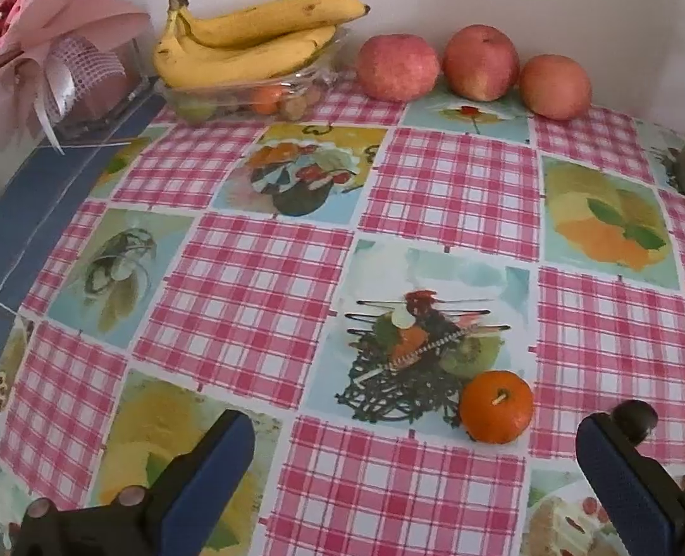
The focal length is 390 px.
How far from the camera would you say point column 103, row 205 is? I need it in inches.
around 12.8 inches
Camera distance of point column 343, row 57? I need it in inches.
around 15.4 inches
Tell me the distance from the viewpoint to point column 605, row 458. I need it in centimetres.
around 7.4 centimetres
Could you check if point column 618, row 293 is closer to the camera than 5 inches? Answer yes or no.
no
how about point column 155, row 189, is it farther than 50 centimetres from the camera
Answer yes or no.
no
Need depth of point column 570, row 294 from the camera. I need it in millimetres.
around 215 millimetres
